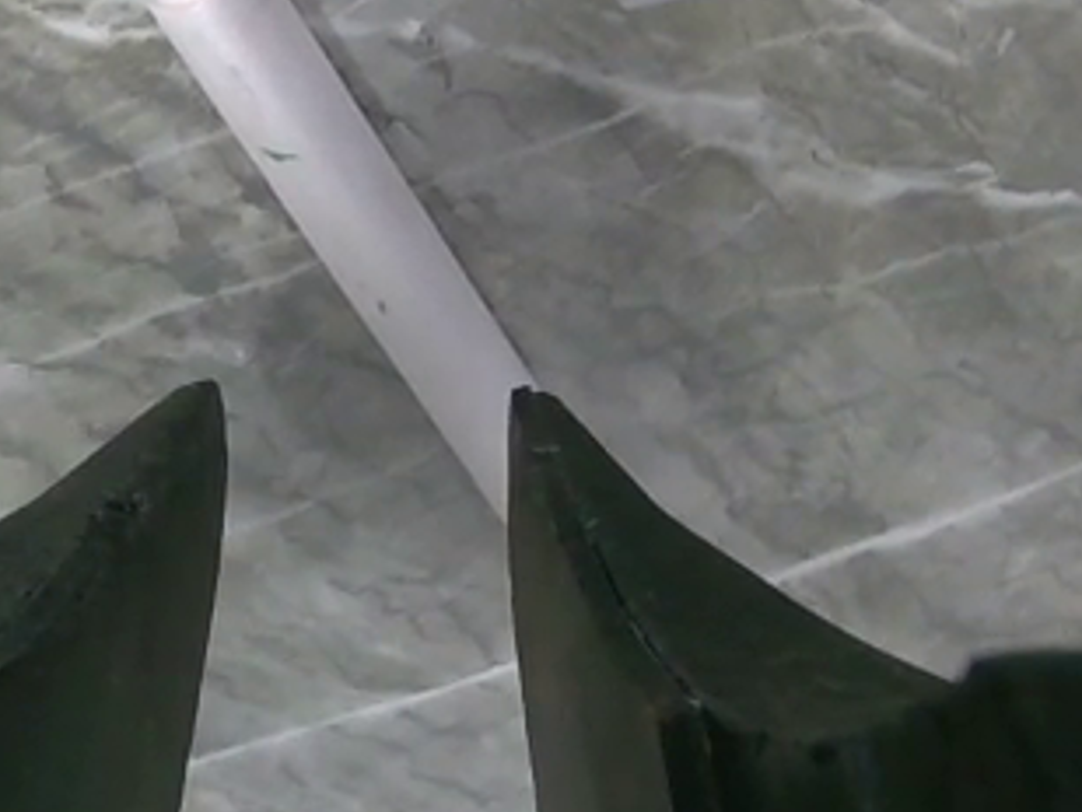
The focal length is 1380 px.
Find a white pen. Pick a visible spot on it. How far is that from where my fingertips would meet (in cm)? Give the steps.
Where the fingertips would meet: at (357, 419), depth ≈ 14.9 cm
White pen: at (313, 166), depth ≈ 15.2 cm
Forward = object depth − fingertip depth = 15.2 − 14.9 = 0.3 cm
Right of the fingertips ≈ -0.5 cm
Down from the fingertips ≈ -2.7 cm
Distance = √(forward² + right² + down²) = √(0.3² + (-0.5)² + (-2.7)²) = 2.8 cm
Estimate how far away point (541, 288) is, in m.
0.169
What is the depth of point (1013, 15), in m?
0.159
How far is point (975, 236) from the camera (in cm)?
17.4
